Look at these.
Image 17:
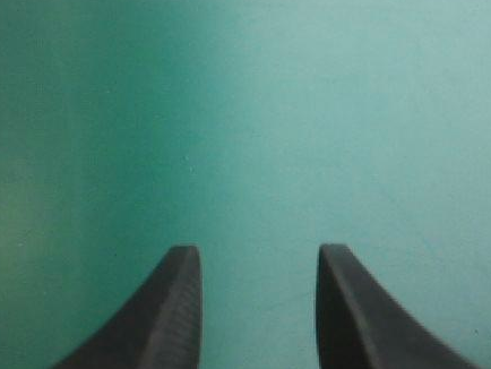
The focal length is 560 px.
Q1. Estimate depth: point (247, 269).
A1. 368 mm.

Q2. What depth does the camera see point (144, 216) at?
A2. 385 mm.

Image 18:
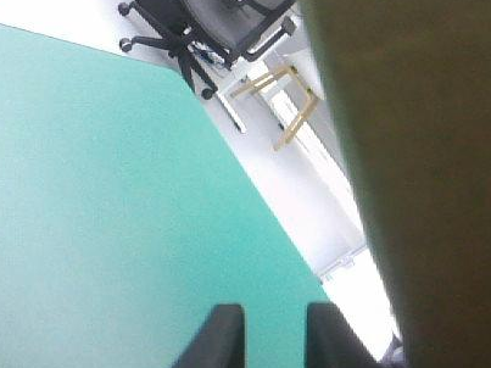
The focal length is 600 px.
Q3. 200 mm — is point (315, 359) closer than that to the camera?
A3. Yes.

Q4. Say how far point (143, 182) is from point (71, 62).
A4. 163 mm.

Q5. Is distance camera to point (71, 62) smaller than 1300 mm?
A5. Yes.

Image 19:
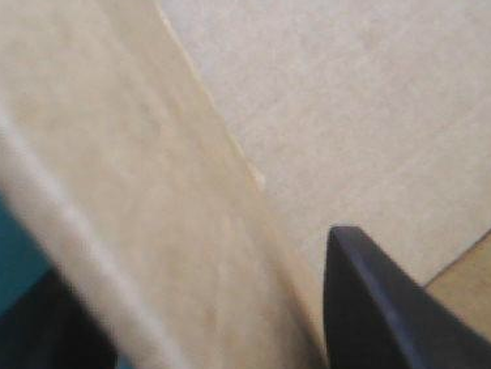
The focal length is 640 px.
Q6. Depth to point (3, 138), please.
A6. 59 mm.

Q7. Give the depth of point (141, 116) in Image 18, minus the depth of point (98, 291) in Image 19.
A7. 663 mm.

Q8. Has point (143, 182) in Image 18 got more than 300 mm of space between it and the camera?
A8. Yes.

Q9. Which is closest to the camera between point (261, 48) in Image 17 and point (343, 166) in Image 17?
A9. Point (343, 166) in Image 17.

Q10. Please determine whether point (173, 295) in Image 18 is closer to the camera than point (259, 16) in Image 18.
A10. Yes.

